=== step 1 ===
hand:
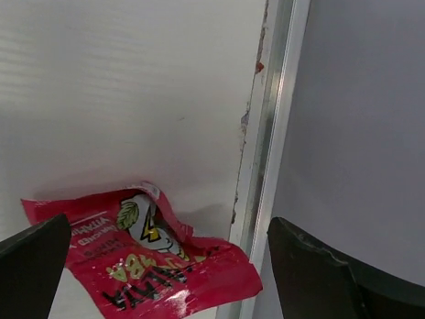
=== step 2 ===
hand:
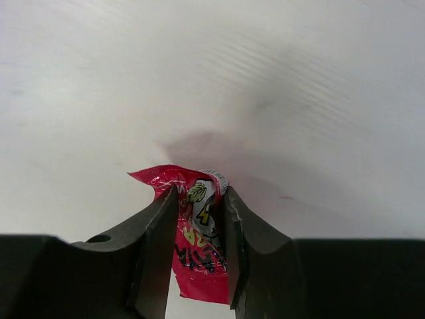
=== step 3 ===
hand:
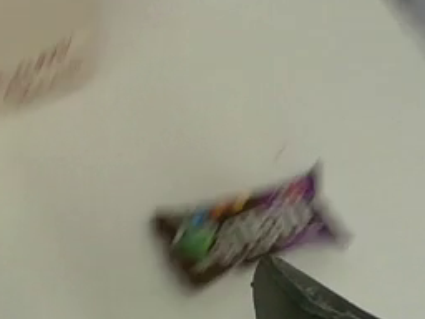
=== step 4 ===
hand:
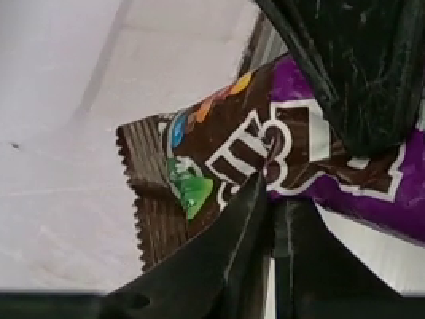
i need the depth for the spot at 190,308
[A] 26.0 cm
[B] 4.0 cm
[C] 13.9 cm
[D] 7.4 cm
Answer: [D] 7.4 cm
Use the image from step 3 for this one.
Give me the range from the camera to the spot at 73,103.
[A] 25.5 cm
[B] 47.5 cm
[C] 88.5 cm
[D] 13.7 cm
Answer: [B] 47.5 cm
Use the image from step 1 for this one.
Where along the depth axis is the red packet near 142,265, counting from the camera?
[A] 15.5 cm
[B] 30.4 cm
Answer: [A] 15.5 cm
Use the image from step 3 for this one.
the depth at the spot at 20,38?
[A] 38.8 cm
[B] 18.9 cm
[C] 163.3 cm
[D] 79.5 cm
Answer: [A] 38.8 cm
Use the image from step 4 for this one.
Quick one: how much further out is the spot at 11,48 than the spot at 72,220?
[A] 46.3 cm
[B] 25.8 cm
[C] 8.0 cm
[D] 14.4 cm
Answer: [C] 8.0 cm
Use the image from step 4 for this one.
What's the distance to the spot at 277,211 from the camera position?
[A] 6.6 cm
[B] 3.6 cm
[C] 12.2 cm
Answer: [C] 12.2 cm
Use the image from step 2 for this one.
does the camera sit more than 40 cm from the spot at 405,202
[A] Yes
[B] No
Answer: [B] No
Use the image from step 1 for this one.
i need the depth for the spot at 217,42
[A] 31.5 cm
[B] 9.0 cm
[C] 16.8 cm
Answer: [C] 16.8 cm
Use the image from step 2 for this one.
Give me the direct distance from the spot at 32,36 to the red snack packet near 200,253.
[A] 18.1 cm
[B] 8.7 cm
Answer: [A] 18.1 cm
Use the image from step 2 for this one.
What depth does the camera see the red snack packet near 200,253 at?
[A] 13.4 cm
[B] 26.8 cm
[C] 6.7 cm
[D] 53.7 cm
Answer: [A] 13.4 cm
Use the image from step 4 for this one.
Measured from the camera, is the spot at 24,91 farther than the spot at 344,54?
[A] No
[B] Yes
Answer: [B] Yes
